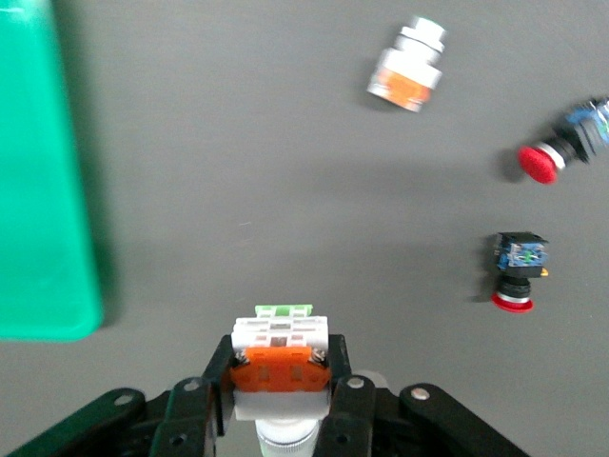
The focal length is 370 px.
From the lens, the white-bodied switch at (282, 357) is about 129 millimetres away.
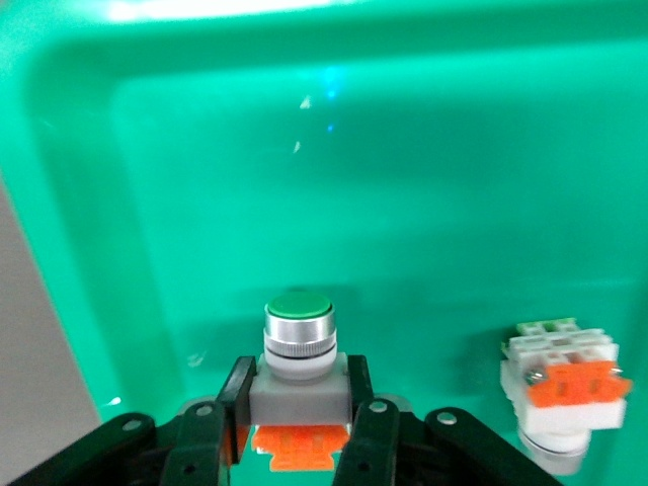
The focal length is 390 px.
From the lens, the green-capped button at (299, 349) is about 141 millimetres away.
